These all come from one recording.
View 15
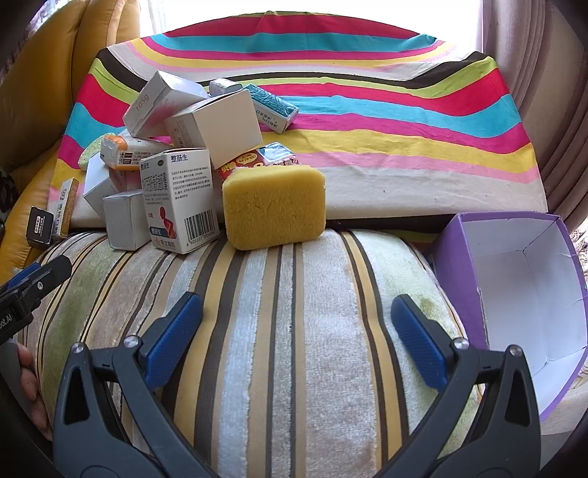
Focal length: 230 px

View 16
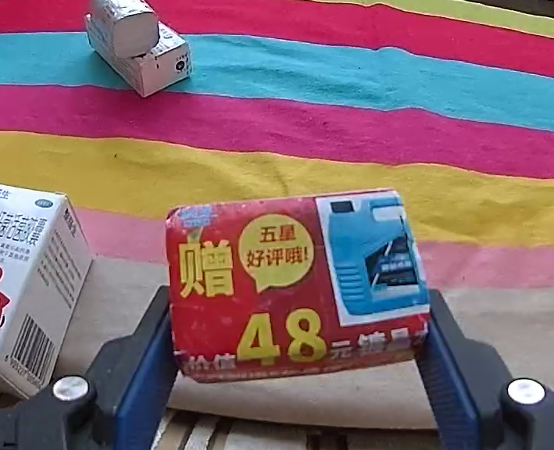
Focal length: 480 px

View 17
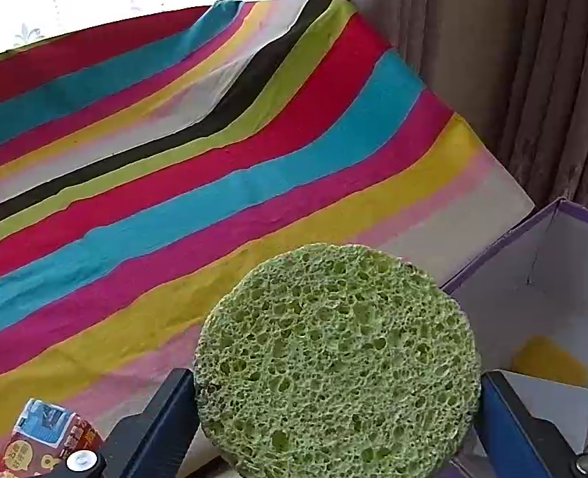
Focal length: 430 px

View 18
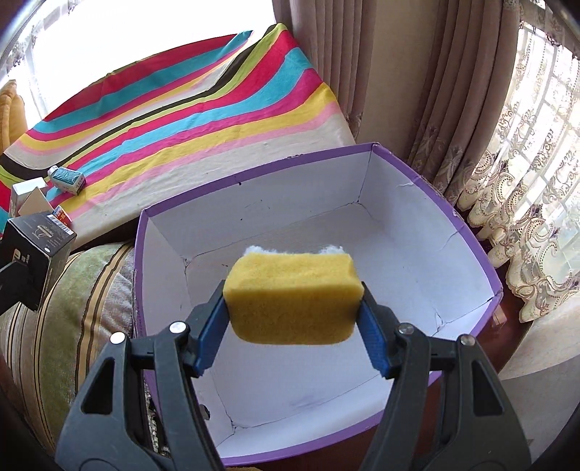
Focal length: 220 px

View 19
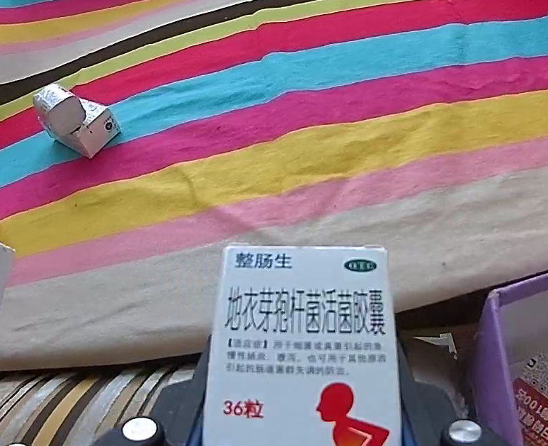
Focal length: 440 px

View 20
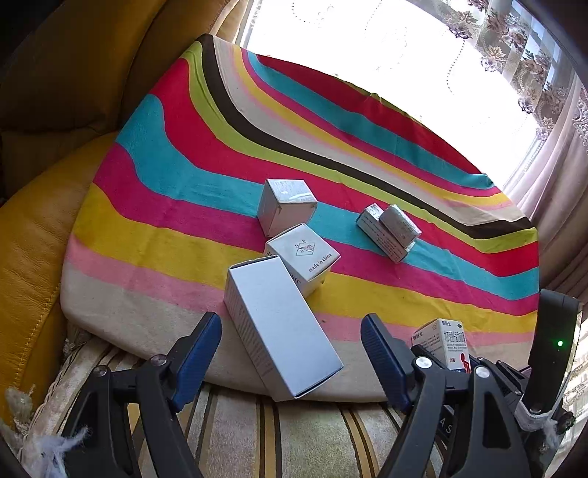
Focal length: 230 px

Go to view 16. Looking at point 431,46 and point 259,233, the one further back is point 431,46.
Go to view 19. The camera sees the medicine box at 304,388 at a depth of 8 cm.
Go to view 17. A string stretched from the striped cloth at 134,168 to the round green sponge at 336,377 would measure 40 cm.
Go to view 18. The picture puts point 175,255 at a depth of 26 cm.
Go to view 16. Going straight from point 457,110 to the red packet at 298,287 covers 20 cm.
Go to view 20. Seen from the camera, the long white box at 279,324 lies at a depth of 12 cm.
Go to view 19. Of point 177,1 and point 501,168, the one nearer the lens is point 501,168.
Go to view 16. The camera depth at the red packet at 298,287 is 10 cm.
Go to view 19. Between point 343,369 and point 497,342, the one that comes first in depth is point 343,369.
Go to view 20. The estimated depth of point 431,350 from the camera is 15 cm.
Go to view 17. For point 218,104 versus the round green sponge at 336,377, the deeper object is point 218,104.
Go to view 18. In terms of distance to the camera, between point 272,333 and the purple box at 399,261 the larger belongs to the purple box at 399,261.
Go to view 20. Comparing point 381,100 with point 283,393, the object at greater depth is point 381,100.
